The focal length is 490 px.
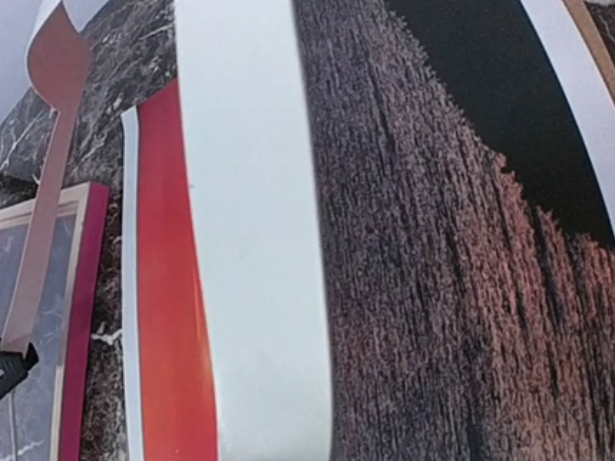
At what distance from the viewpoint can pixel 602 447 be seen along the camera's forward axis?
13.0cm

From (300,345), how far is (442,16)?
0.188 metres

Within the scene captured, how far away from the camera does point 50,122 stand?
499 mm

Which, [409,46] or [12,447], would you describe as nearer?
[409,46]

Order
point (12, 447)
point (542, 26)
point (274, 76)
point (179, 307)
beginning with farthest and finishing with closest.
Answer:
point (12, 447), point (179, 307), point (542, 26), point (274, 76)

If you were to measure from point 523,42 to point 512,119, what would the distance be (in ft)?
0.113

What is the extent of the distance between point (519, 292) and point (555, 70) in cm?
8.5

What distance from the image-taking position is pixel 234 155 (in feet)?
0.223

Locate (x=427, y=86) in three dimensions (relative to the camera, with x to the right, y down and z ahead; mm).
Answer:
(52, -62, 202)

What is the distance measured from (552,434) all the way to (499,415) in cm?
2.1

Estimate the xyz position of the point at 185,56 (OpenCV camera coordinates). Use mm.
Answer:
(-18, -26, 69)

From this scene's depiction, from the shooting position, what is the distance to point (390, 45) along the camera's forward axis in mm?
219

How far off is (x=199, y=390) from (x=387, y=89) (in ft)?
0.587

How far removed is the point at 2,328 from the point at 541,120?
566mm

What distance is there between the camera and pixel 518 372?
0.508 ft

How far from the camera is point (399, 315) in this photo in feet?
0.621

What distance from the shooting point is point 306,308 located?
67 millimetres

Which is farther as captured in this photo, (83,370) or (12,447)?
(12,447)

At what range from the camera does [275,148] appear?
6.7 cm

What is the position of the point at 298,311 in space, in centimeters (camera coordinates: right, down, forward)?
(-0.1, 1.1, 6.7)

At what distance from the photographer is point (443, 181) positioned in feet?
0.621

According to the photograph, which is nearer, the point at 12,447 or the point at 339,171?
the point at 339,171

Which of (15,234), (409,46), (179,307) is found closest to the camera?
(409,46)
